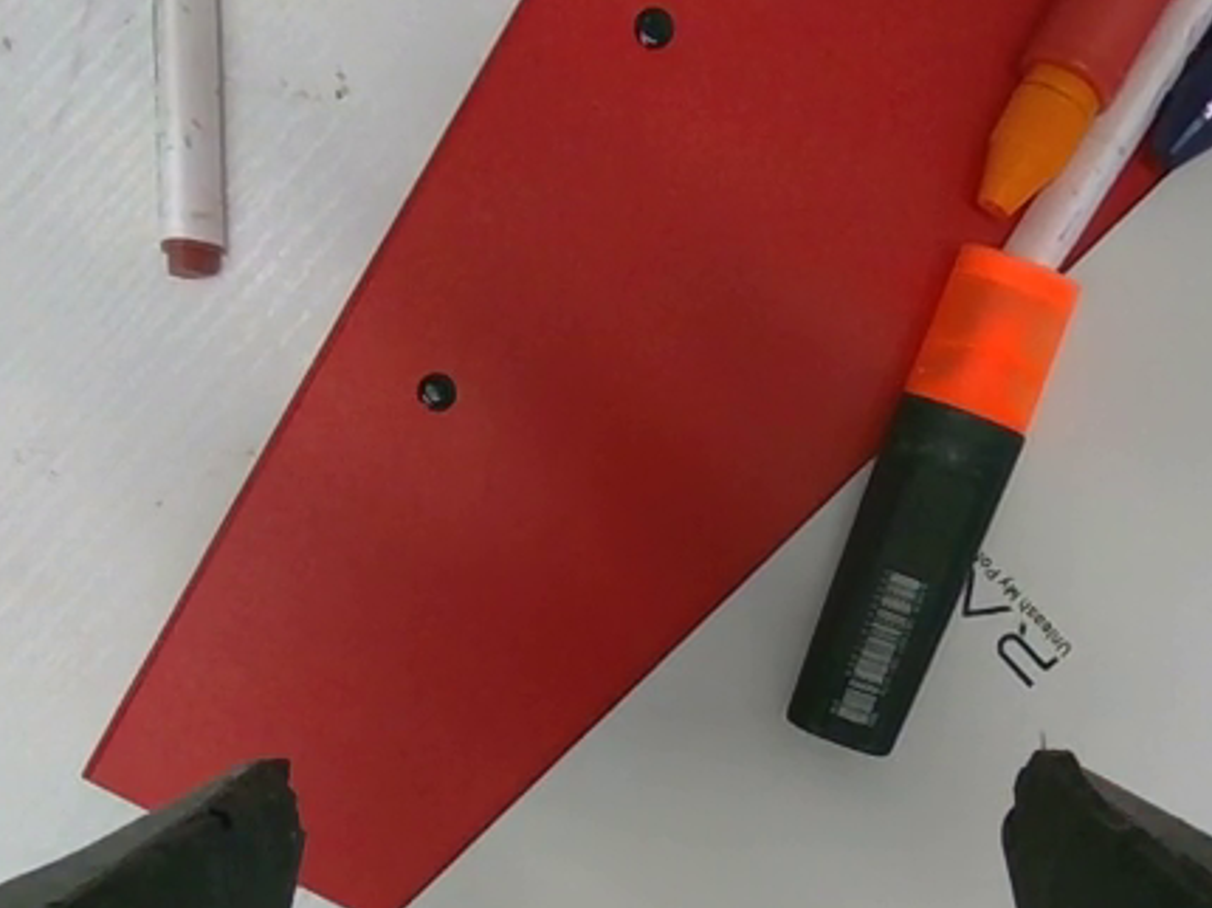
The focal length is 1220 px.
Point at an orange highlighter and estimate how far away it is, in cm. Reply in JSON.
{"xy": [945, 461], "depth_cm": 24.6}
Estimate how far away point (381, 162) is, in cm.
26.5
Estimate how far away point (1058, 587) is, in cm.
26.6
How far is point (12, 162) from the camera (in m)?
0.263
